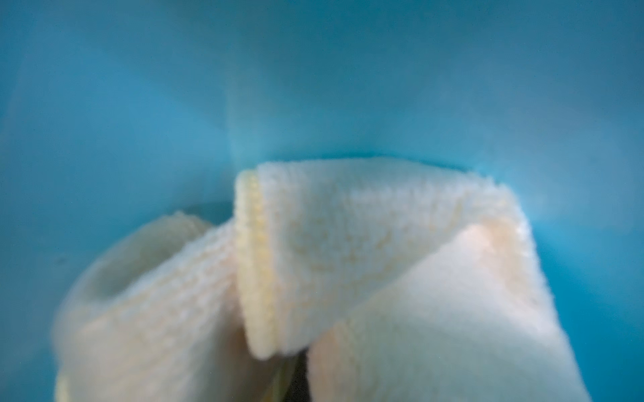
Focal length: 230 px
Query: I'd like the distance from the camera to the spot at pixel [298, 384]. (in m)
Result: Somewhere near 0.078 m.
